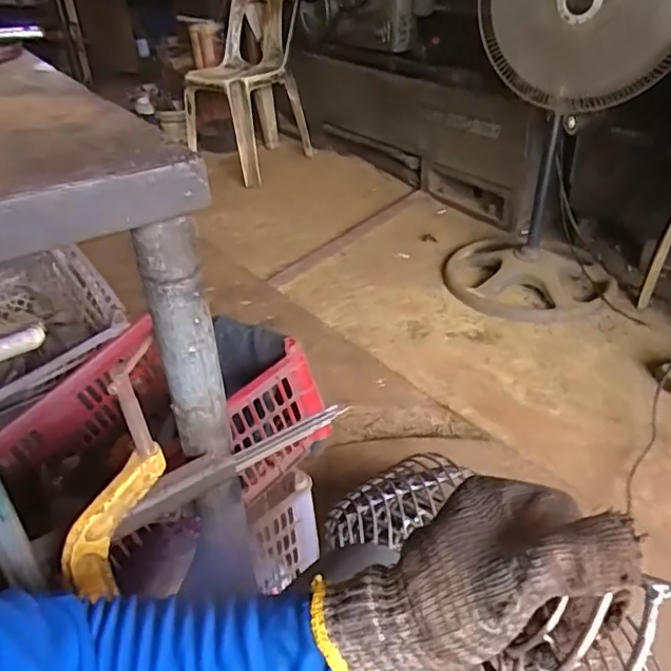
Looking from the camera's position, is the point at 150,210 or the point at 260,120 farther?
the point at 260,120

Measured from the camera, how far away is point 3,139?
42.9cm

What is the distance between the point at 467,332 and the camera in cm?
149.1

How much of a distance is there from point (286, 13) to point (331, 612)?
7.443 feet

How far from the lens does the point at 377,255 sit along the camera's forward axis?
1.862 metres

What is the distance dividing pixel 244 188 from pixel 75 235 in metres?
2.003

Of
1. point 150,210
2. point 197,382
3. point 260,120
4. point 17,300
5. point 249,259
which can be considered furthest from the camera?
point 260,120

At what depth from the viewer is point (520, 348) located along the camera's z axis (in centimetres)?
142.6

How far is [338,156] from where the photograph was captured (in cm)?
252.4

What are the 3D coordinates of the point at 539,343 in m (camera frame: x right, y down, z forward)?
(0.501, 0.019, 1.437)

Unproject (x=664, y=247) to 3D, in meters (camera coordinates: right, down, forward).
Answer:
(0.801, -0.215, 1.428)

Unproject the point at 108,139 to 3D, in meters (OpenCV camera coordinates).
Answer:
(-0.162, -0.139, 0.416)

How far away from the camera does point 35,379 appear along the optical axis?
775mm

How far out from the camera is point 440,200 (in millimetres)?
2110

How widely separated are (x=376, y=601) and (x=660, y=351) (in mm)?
1223

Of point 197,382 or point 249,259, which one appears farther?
point 249,259

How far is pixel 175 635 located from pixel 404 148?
2.053 metres

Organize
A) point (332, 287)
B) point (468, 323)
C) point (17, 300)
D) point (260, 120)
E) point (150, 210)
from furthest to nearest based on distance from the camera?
point (260, 120), point (332, 287), point (468, 323), point (17, 300), point (150, 210)

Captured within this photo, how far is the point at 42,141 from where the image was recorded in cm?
42.6

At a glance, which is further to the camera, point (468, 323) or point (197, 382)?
point (468, 323)

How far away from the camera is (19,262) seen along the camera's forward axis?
0.951m

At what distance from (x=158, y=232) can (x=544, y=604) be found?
0.328 metres

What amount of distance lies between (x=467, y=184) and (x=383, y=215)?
306 millimetres
